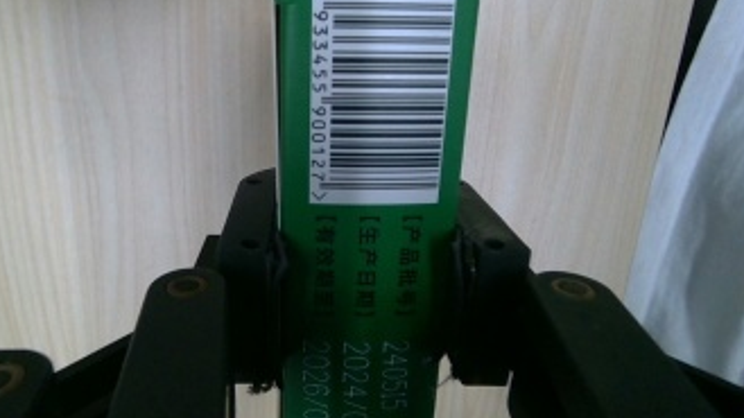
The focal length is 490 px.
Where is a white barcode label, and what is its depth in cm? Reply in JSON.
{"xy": [383, 14], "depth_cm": 7.3}
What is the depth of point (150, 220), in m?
0.25
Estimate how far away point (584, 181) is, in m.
0.23
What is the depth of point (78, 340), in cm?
26.7
